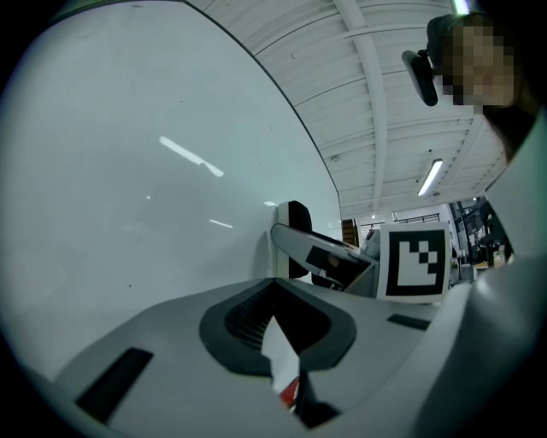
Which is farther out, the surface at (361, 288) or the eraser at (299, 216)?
The eraser at (299, 216) lies farther out.
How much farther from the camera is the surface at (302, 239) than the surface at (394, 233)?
by 5.5 cm
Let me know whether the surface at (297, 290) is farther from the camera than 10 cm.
no
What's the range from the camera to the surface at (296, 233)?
The surface at (296, 233) sits about 14.3 cm away.
